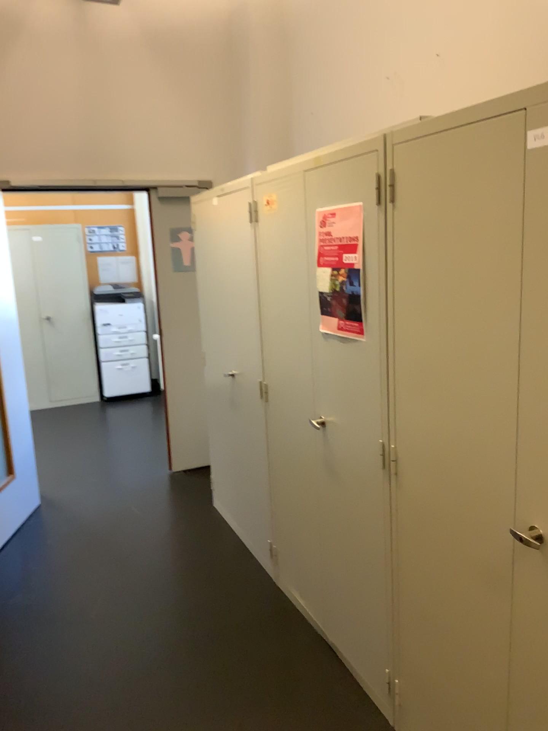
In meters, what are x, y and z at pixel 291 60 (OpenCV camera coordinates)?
(0.12, -1.87, 3.84)

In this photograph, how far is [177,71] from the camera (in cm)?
403

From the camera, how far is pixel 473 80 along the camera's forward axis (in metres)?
2.45

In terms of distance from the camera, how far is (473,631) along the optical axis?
1584 mm

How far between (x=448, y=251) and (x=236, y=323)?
165 cm

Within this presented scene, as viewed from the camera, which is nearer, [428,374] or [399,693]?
[428,374]

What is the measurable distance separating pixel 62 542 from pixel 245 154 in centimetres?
277

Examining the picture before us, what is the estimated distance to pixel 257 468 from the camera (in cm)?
302

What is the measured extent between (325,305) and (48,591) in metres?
2.01

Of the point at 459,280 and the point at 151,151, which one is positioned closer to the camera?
the point at 459,280

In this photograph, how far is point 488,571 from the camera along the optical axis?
150 cm

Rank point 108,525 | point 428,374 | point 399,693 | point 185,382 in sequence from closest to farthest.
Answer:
point 428,374
point 399,693
point 108,525
point 185,382

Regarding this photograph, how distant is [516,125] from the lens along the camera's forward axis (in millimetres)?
1256

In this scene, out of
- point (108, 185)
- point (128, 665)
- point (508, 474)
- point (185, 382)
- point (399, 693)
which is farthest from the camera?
point (185, 382)

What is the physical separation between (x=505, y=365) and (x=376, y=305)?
554 mm

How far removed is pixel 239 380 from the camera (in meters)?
3.10

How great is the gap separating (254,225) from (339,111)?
116cm

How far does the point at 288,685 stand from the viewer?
225cm

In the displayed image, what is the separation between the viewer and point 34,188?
3.79 m

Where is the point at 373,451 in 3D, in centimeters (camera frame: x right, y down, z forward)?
(33, 30, 197)

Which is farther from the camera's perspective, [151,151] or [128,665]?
[151,151]

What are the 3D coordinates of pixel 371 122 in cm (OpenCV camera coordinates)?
(51, -122, 317)

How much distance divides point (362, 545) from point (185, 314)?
2.77 metres
